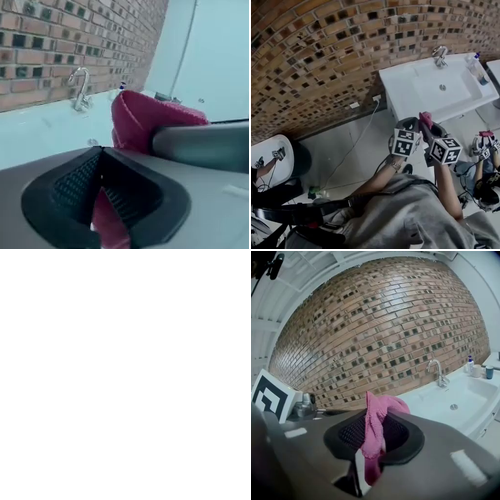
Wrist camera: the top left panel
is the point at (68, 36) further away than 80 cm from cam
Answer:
no
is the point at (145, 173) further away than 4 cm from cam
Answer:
yes
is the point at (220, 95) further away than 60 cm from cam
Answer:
yes
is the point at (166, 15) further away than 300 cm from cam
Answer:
no
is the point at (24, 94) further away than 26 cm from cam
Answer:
yes
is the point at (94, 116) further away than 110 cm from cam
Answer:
no
